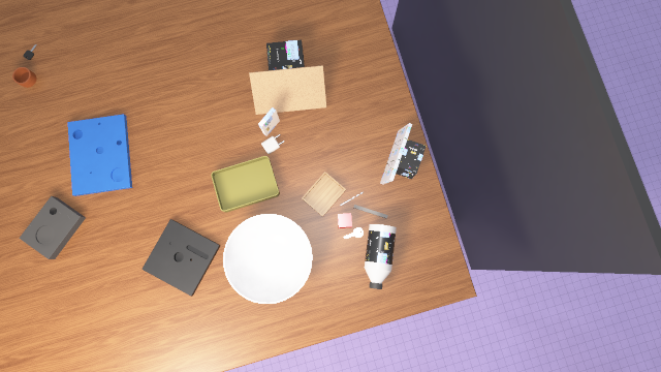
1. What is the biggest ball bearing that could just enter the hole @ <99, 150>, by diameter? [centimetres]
1.9
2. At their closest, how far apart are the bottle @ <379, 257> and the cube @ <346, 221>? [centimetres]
3.9
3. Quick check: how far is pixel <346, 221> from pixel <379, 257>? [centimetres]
11.5
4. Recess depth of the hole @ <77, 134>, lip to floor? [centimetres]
1.2
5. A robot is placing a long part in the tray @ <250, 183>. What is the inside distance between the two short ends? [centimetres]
13.8
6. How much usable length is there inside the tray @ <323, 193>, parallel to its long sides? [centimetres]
7.9
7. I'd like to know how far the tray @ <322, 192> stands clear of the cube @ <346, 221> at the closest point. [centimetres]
2.4
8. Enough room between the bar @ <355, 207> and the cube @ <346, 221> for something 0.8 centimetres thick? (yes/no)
Yes
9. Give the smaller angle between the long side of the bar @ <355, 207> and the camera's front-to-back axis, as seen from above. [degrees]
71
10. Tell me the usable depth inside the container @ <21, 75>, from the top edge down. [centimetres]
2.4
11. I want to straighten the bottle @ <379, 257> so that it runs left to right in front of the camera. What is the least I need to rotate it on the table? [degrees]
82
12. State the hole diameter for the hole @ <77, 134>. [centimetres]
2.4
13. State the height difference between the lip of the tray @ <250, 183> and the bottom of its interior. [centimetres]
2.3
